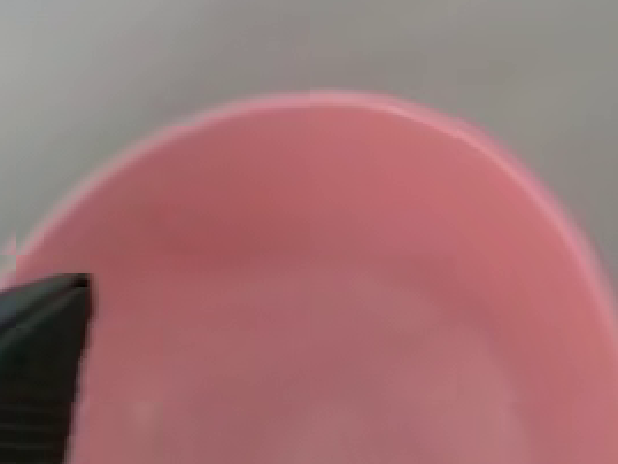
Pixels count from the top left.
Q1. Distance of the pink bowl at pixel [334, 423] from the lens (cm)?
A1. Around 19.5 cm

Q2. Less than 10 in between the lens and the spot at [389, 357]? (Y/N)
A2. Y

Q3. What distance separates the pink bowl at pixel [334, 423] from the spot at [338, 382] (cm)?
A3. Around 0.9 cm

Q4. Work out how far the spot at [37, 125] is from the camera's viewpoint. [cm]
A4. Around 28.9 cm

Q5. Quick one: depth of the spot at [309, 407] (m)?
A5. Around 0.198 m

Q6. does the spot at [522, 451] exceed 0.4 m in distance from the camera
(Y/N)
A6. N

